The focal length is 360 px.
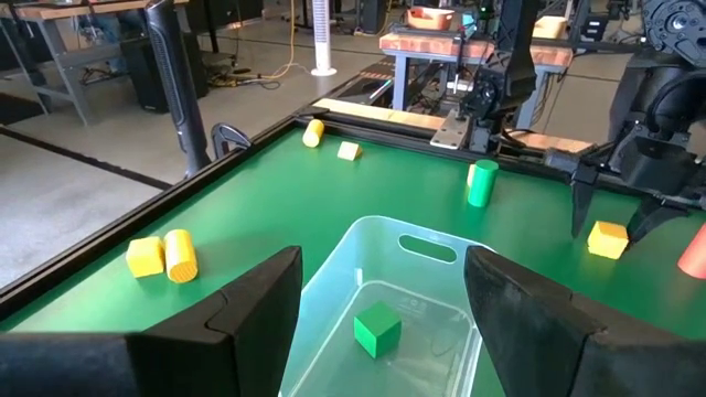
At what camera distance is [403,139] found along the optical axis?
2.142ft

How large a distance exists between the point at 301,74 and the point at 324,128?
3571 mm

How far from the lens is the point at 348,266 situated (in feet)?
1.14

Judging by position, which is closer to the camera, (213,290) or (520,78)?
(213,290)

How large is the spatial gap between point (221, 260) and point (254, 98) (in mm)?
3235

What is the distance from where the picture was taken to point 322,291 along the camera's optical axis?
1.005 feet

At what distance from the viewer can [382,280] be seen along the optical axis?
384 millimetres

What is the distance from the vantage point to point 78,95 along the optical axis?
9.440ft

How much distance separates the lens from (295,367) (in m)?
0.29

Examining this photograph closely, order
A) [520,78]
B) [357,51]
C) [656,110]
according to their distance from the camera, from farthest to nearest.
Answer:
[357,51]
[520,78]
[656,110]

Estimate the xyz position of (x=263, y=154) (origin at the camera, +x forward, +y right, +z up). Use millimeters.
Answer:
(637, -164, 83)

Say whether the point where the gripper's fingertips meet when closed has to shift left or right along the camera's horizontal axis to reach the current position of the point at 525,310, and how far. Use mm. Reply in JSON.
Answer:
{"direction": "right", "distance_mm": 26}

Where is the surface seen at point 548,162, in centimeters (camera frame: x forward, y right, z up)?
(41.1, 22.4, 4.5)

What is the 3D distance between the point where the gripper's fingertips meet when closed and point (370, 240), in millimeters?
252

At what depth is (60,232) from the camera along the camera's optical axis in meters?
1.79

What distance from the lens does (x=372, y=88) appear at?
1.98 metres

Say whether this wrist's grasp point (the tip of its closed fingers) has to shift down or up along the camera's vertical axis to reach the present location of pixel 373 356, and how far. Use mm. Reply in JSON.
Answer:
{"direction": "down", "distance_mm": 116}

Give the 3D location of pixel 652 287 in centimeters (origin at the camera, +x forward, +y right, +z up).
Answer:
(38.1, 32.0, -9.3)

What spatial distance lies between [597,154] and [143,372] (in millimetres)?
475

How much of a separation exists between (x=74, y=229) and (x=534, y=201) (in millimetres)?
2138

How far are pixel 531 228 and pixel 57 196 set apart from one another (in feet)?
8.32

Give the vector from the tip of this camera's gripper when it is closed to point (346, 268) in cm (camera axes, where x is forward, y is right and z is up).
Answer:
(23.7, -1.8, -4.6)

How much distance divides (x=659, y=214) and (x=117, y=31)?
3.83 metres

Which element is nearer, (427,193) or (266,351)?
(266,351)

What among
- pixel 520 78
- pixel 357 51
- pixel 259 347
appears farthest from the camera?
pixel 357 51

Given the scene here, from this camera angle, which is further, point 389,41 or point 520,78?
point 389,41

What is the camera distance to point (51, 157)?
8.090 ft
